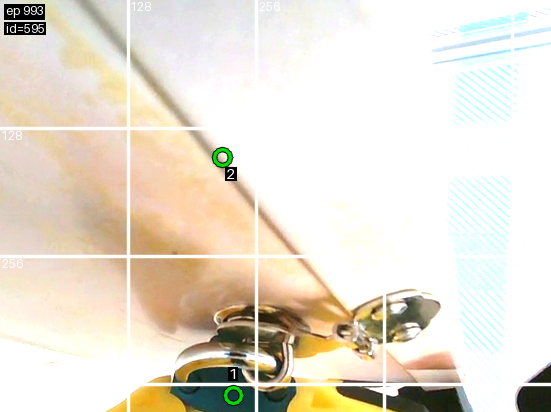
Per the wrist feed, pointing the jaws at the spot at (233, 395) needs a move up.
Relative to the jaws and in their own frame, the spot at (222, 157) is 0.2 centimetres left, 6.1 centimetres up and 1.9 centimetres back.
